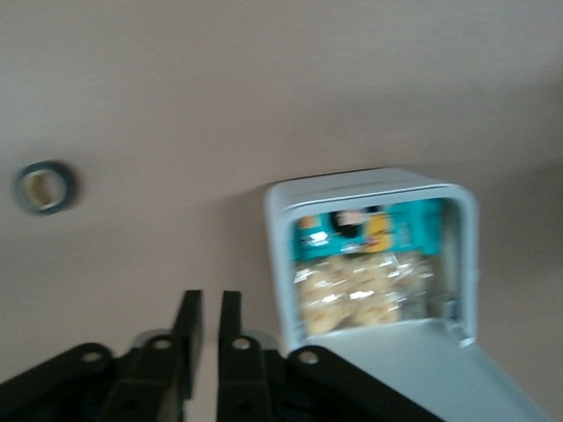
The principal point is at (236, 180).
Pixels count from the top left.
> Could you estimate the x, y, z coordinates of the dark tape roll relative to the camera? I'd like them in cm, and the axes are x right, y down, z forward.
-19.5, 0.8, 40.8
